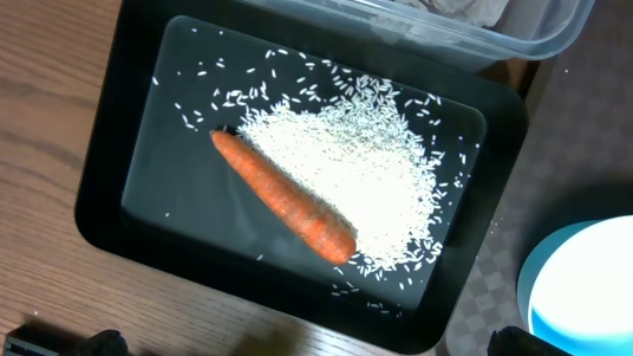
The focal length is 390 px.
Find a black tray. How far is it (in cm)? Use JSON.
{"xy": [181, 243], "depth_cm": 30.4}
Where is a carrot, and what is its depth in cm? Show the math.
Pixel: (312, 222)
Endpoints: (215, 131), (350, 257)
Span in pixels = √((350 - 215)² + (257 - 131)²) = 185 px
Real span ≈ 13.3 cm
Depth = focal length × real span / span in pixels = 390 × 13.3 / 185 = 28.0 cm
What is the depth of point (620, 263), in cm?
27.1
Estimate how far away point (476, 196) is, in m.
0.274
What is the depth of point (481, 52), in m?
0.201
